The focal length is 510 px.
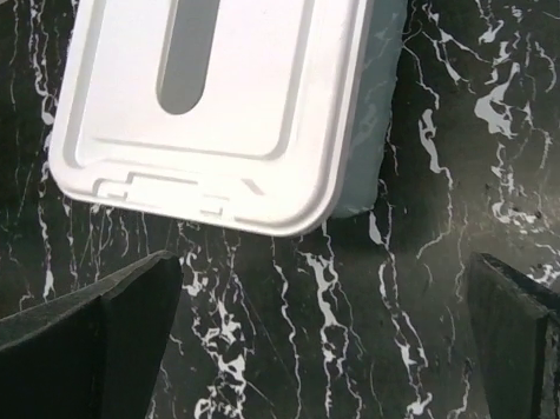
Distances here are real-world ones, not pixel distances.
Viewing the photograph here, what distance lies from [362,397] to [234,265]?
0.527 ft

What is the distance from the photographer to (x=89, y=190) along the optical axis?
1.141 feet

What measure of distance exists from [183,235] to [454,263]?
256 mm

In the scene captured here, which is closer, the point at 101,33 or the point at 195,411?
the point at 101,33

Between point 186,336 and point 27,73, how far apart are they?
37.8cm

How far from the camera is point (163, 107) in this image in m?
0.324

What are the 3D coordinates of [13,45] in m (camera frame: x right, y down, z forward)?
(-0.318, -0.199, 0.656)

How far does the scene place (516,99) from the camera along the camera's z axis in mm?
364

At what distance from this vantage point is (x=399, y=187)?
403 millimetres

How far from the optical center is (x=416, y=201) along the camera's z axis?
395 mm

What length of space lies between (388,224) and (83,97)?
0.783 feet

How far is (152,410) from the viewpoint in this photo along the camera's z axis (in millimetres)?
497

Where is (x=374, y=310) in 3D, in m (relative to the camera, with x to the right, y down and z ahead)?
(0.076, 0.080, 0.402)

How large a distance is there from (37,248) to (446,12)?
48.8 cm

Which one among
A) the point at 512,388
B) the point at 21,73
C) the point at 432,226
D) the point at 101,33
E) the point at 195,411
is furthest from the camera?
the point at 21,73

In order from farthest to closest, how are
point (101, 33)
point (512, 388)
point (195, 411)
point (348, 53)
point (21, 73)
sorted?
point (21, 73), point (195, 411), point (101, 33), point (348, 53), point (512, 388)

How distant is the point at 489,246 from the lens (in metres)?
0.364

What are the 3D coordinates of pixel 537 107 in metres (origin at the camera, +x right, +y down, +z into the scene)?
(0.191, -0.076, 0.357)

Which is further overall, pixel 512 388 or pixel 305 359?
pixel 305 359

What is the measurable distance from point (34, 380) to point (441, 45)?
1.278 feet

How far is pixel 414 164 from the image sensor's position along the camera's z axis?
0.398 meters

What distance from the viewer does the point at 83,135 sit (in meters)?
0.356

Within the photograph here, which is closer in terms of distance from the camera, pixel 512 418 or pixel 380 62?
pixel 512 418
